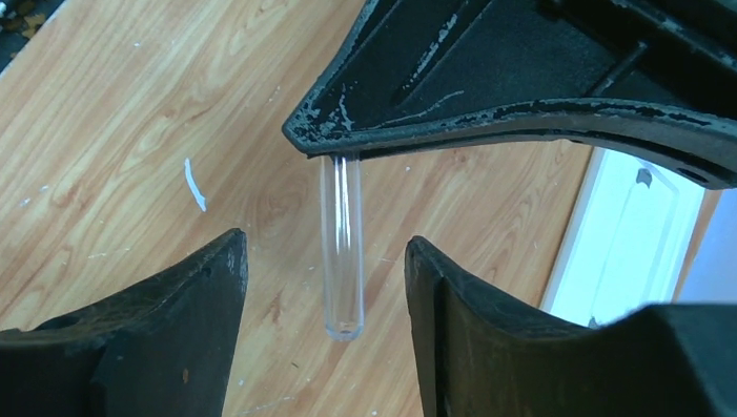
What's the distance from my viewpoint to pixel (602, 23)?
The camera is 10.3 cm from pixel (602, 23).
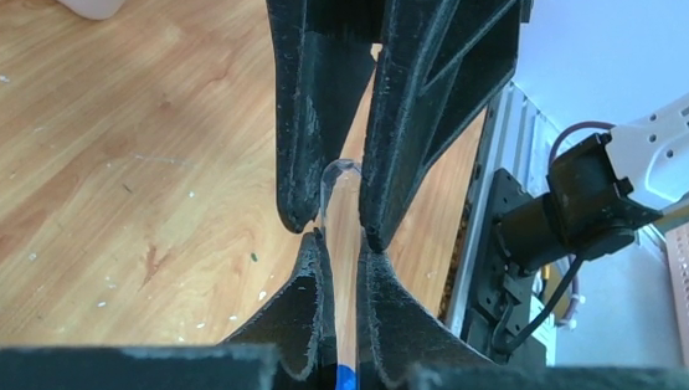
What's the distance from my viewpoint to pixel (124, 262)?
The camera is 29.3 cm from pixel (124, 262).
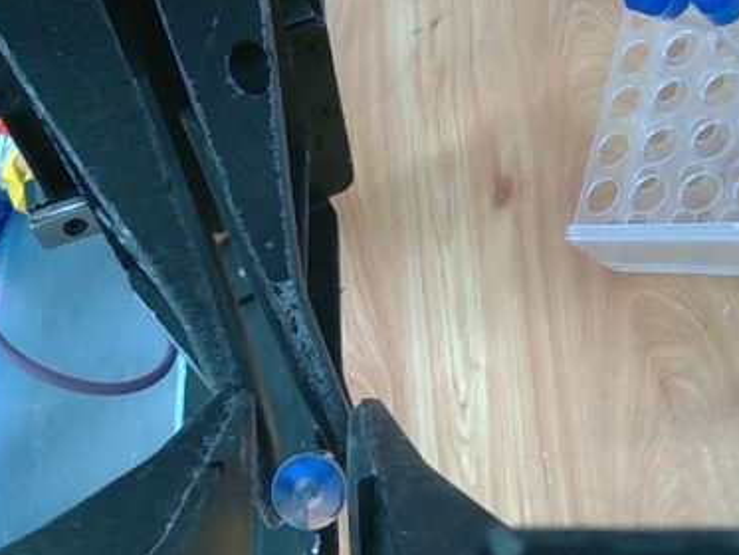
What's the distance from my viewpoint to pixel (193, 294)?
The camera is 14.9 cm from pixel (193, 294).
